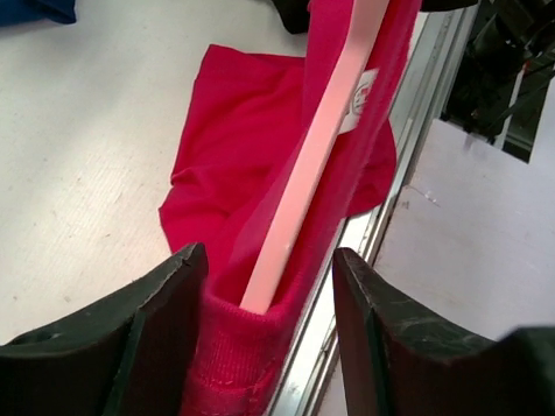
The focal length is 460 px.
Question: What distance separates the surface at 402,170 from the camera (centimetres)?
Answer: 49.1 cm

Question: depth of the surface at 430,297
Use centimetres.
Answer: 45.3 cm

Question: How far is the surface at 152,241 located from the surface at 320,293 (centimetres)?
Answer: 16.9 cm

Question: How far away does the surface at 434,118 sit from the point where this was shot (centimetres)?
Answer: 51.2 cm

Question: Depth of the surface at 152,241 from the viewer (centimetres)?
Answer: 43.9 cm

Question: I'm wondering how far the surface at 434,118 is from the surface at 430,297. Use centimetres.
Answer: 20.1 cm

